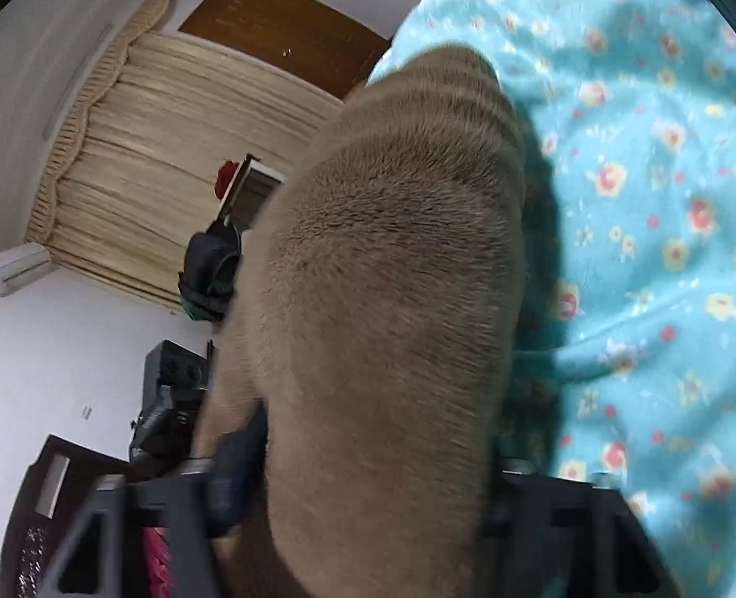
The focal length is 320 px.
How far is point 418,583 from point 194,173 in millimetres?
2842

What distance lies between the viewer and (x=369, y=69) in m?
2.603

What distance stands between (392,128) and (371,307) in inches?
2.54

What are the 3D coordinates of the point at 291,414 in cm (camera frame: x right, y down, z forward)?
(-2.1, 3.2, 8.2)

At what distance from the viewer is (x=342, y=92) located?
102.10 inches

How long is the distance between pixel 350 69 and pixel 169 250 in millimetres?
2377

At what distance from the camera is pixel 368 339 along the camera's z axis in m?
0.080

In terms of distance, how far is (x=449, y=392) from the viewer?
75 mm

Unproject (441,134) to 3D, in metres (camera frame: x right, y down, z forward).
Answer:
(0.025, -0.057, 0.098)

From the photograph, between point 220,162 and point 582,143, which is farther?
point 220,162

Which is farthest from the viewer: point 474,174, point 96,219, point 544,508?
point 96,219

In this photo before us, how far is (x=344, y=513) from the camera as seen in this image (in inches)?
2.62

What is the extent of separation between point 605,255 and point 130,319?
8.830ft

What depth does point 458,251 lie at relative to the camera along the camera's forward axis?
8.5 cm

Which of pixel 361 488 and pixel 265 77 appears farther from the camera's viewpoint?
pixel 265 77

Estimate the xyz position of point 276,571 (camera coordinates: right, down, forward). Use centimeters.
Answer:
(-2.7, 8.1, 6.7)

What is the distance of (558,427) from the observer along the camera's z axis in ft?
0.292

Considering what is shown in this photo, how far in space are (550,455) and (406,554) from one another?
61 millimetres

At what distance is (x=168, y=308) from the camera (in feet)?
7.754

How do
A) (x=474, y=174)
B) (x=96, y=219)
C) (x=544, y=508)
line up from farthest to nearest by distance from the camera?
(x=96, y=219), (x=474, y=174), (x=544, y=508)

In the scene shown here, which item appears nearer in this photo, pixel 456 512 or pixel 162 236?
pixel 456 512

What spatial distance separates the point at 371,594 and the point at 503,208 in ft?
0.395

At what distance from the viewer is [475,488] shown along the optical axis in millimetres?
69
